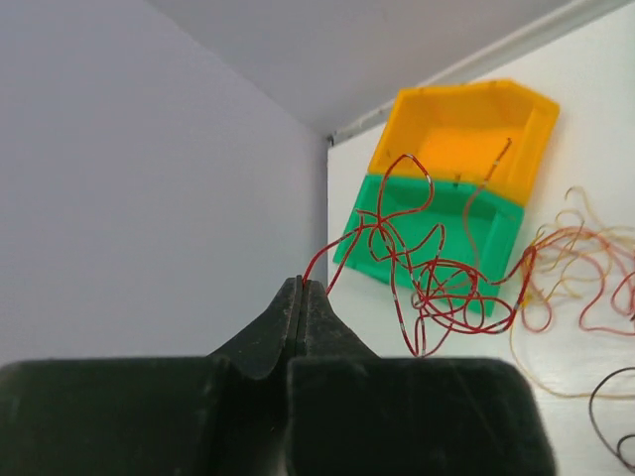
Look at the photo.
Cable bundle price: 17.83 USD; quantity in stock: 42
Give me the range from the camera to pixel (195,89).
0.505 meters
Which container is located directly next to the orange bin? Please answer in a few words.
The green bin
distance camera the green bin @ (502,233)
0.394 meters
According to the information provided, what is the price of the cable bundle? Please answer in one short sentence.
The price of the cable bundle is 17.83 USD.
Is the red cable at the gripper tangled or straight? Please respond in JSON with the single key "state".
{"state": "tangled"}
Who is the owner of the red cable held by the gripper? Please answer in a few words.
Cannot be determined from the photo
